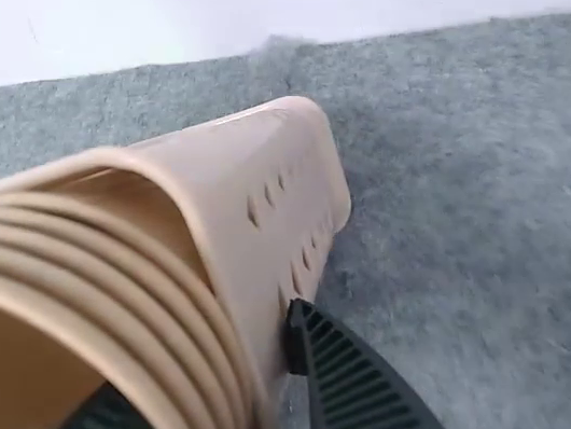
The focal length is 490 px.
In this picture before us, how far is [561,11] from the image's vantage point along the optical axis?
0.25m

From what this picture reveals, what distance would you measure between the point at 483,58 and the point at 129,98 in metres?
0.23

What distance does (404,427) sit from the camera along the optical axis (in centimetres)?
8.4

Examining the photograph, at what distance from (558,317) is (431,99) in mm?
123

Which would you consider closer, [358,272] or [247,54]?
[358,272]

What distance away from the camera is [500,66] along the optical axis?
0.25 m

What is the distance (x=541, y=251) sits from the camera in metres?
0.22

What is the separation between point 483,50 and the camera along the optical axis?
0.26 meters

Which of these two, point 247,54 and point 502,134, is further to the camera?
point 247,54

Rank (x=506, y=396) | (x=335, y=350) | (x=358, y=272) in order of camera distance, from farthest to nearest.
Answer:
(x=358, y=272) → (x=506, y=396) → (x=335, y=350)

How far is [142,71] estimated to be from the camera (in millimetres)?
351

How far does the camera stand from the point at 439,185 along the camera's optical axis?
246 mm

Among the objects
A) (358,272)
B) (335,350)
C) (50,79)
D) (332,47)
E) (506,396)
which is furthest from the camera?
(50,79)

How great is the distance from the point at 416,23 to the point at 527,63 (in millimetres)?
65

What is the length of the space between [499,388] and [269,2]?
24.0 centimetres

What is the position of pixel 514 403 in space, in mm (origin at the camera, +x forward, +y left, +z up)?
(205, -95, -78)

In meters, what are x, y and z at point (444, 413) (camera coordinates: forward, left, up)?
(0.213, -0.069, -0.086)

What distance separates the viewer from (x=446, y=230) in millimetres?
238

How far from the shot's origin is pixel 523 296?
21.6 centimetres

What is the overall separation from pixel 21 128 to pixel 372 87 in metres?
0.27

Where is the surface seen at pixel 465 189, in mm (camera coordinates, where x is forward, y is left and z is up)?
(240, -88, 12)

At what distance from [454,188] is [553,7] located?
0.349 ft

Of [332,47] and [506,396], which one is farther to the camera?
[332,47]
